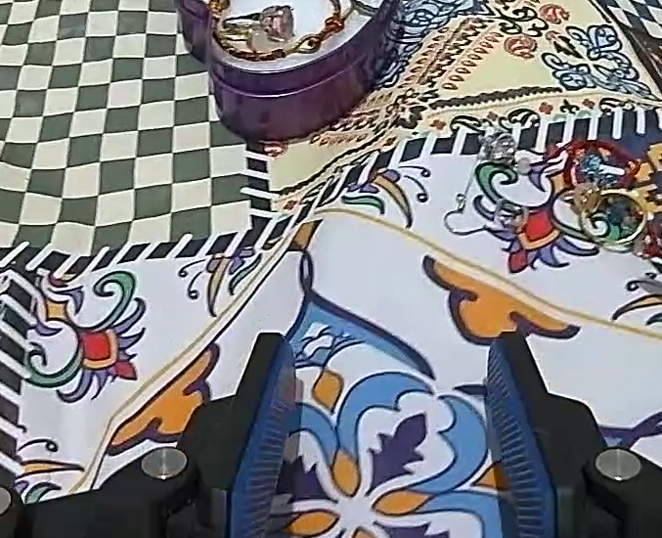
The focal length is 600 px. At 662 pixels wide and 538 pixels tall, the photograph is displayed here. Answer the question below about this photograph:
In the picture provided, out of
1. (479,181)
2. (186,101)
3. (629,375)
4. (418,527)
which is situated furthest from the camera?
(186,101)

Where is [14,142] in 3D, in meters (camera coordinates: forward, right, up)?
(0.223, -0.134, 0.049)

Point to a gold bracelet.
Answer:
(295, 0)

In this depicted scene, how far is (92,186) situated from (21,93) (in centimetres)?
6.7

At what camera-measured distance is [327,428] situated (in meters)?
0.130

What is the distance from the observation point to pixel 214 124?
23.5 cm

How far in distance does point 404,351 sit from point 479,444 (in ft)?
0.099

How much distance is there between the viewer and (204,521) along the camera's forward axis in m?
0.077

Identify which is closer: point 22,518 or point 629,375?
point 22,518

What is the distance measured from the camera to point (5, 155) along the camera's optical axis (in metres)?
0.217

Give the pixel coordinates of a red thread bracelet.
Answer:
(603, 191)

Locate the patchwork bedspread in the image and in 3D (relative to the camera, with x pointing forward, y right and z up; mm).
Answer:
(51, 117), at (232, -121, 61)

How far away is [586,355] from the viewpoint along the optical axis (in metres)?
0.137

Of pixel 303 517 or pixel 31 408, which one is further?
pixel 31 408

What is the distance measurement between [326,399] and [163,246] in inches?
3.61

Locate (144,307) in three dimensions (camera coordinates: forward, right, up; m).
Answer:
(0.178, -0.057, -0.013)

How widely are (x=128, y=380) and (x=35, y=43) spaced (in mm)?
180

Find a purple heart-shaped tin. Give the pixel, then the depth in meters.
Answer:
(295, 88), 0.213 meters

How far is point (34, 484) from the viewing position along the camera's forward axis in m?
0.143

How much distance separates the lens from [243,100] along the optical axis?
21.8 cm

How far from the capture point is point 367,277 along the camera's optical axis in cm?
15.8
